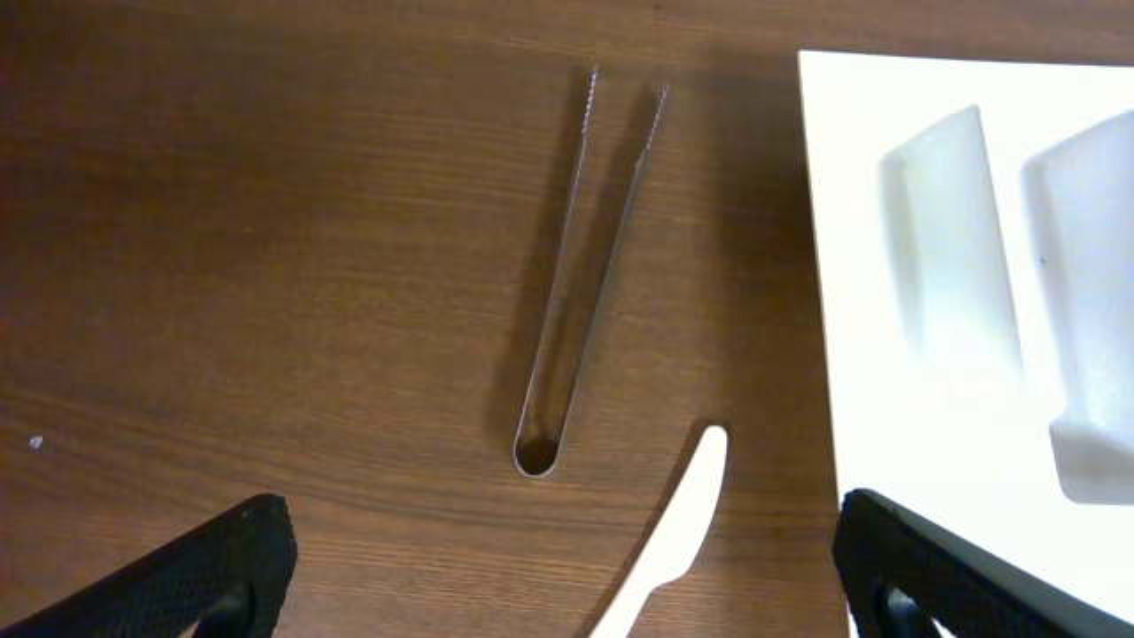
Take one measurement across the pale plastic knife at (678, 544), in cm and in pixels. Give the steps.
True size ≈ 2.3 cm
Edge pixels: (654, 530), (696, 554)
Size in pixels = √((696 - 654)² + (554 - 530)²) = 48 px
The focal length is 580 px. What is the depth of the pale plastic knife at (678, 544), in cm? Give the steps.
Depth = focal length · true size / size in pixels = 580 · 2.3 / 48 = 27.8 cm
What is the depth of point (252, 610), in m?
0.084
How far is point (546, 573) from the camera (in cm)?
27.1
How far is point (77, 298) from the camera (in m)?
0.297
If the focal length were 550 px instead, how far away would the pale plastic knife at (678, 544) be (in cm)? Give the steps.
Depth = focal length · true size / size in pixels = 550 · 2.3 / 48 = 26.4 cm
